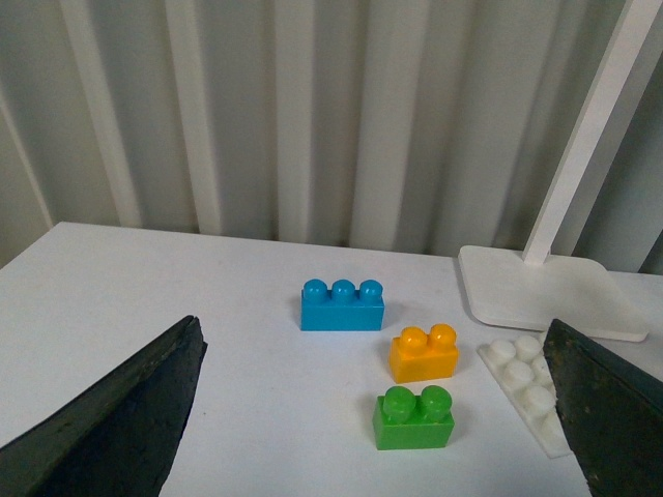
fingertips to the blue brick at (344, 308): 38.1 centimetres.
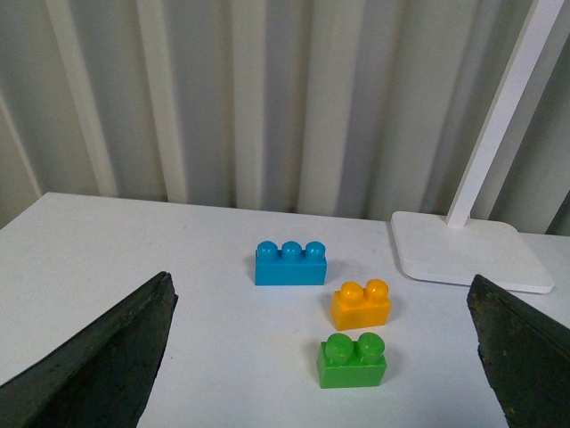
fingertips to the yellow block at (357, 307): 33.9 centimetres.
